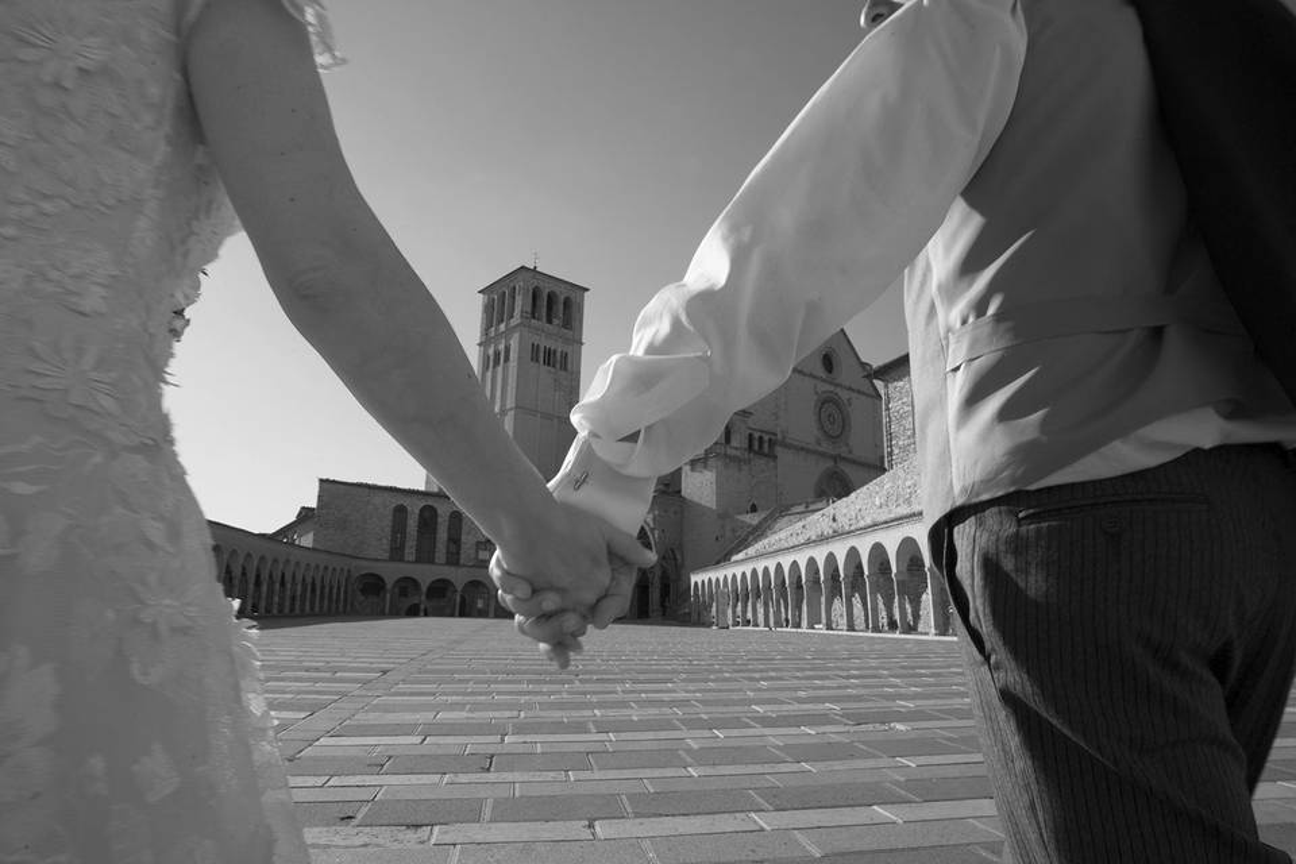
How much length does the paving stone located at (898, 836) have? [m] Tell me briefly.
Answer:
Roughly 0.45 m at its longest.
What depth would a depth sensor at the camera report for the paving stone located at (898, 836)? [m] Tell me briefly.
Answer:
2.38 m from the camera.
